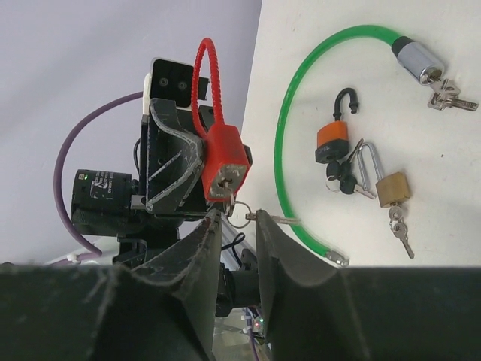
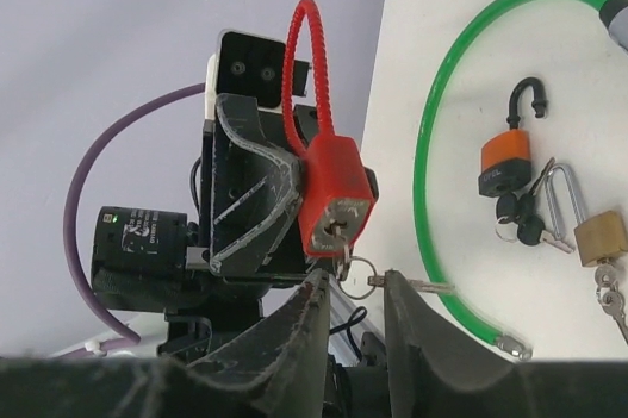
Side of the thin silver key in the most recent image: right.
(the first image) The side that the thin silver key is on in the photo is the right.
